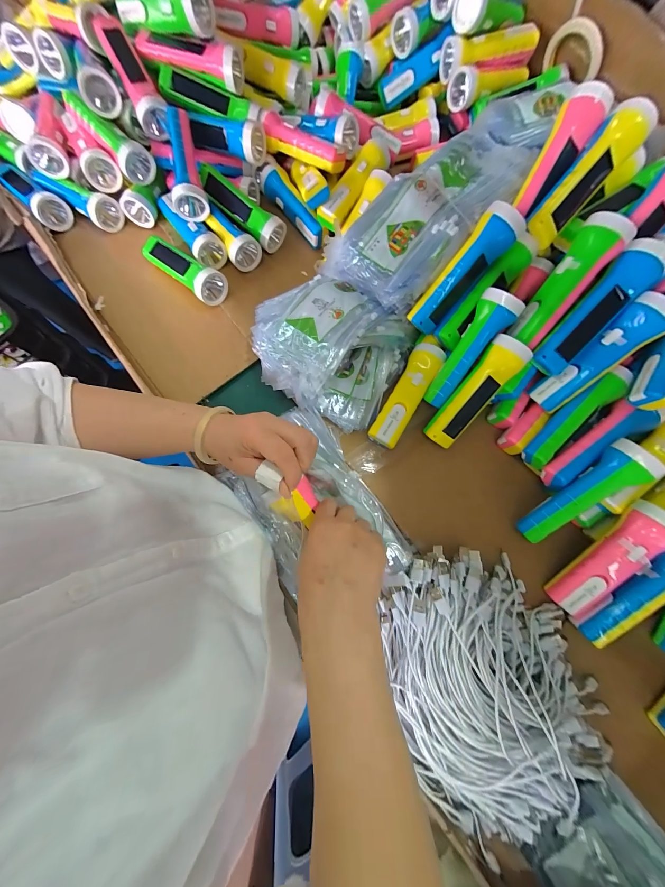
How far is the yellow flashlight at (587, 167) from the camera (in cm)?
37.2
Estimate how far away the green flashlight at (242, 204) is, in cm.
51.4
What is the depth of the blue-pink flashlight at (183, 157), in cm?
49.7
